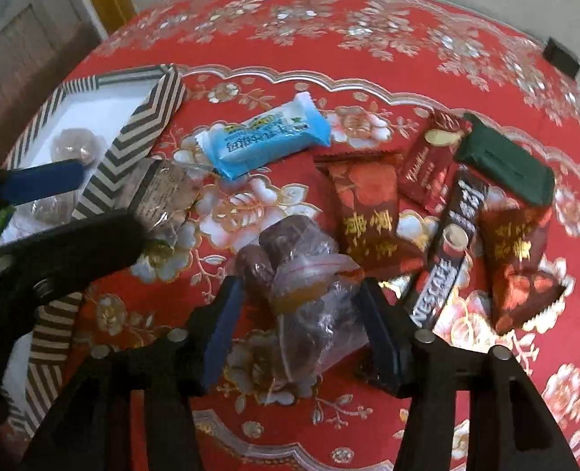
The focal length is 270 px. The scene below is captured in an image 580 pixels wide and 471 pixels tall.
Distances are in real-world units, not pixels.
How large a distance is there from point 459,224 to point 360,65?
0.167 meters

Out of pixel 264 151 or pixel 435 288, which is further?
pixel 264 151

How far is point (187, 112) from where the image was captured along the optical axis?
0.206 m

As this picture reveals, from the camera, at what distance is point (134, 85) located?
20.5cm

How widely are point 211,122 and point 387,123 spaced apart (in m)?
0.136

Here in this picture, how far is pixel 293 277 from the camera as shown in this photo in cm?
10.5

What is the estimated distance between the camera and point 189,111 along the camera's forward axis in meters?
0.206

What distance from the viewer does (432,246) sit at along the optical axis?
13.8cm

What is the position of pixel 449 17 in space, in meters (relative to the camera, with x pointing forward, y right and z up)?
(0.246, 0.227, 0.308)

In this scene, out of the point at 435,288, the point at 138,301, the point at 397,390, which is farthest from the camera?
the point at 138,301

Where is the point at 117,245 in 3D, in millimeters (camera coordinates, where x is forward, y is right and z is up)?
(69, -51, -4)

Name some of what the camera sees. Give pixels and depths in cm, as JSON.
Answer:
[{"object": "Nescafe stick", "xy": [445, 258], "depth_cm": 13.0}, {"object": "desk", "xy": [392, 440], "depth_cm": 10.8}]

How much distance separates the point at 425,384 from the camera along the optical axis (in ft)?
0.184

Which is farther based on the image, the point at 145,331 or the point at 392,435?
the point at 145,331

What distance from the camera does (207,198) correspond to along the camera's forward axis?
172 mm

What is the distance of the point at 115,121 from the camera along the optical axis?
21.2 centimetres

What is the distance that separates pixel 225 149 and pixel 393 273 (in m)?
0.119

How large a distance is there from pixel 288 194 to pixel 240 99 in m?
0.102
